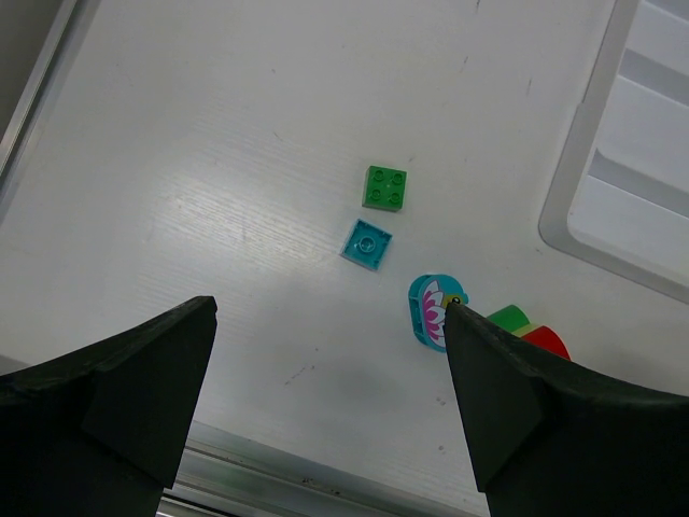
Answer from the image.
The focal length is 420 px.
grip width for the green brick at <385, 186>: 3.3 centimetres
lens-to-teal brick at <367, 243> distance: 34.8 centimetres
